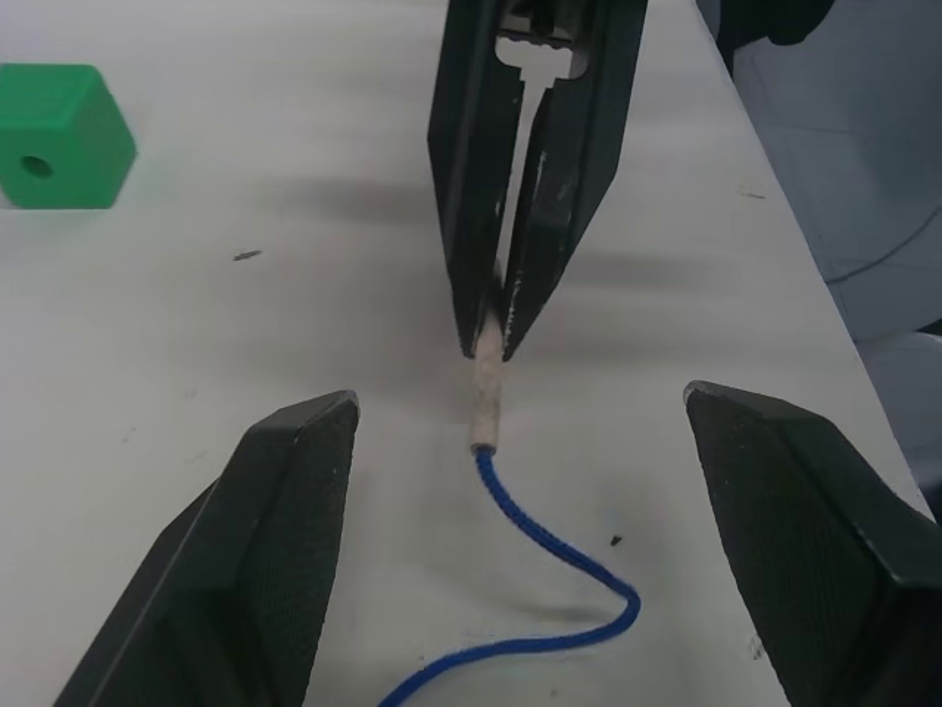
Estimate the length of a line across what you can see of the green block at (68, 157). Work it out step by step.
True size ~ 4.0 cm
Edges: (68, 65), (68, 208)
Apparent size = 208 - 65 = 143 px
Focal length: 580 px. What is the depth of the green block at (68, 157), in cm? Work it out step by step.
Distance from the camera = focal length * true size / apparent size = 580 * 4.0 / 143 = 16.2 cm
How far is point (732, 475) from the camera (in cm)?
8.7
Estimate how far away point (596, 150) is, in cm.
10.1
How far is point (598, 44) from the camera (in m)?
0.100
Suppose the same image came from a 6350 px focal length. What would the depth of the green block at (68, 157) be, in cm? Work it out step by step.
Distance from the camera = focal length * true size / apparent size = 6350 * 4.0 / 143 = 177.6 cm
